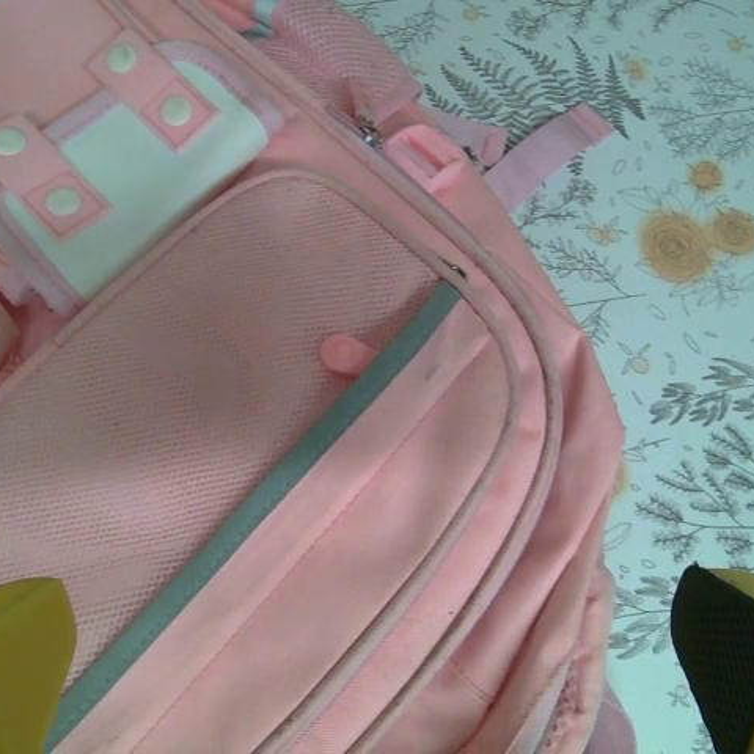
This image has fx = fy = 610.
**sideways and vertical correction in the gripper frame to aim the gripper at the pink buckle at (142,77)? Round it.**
left 10 centimeters; up 7 centimeters

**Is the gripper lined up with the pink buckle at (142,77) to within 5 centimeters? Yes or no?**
no

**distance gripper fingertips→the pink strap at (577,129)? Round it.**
34 centimeters

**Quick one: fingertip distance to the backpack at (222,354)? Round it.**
15 centimeters

